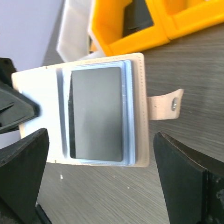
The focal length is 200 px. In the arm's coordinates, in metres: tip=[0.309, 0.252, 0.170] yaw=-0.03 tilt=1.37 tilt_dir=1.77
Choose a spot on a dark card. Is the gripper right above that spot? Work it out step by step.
Dark card: pixel (97, 114)
Where the gripper would land: (132, 143)
Error right in the image ≈ -0.021 m
Error up in the image ≈ 0.027 m
Image right, in the arm's axes = (cos(yaw), sin(yaw)) = (cos(-0.03), sin(-0.03)) = (1.000, -0.030)
Image up, in the arm's axes = (-sin(yaw), cos(yaw)) = (0.030, 1.000)
Move = error right × image right + error up × image up = -0.021 × (1.000, -0.030) + 0.027 × (0.030, 1.000) = (-0.020, 0.028) m
Goal = tip + move = (0.309, 0.252) + (-0.020, 0.028) = (0.289, 0.280) m
Distance to move = √((-0.020)² + 0.028²) = 0.034 m
Lined up (within 0.02 m)? 0.034 ≥ 0.02, so no
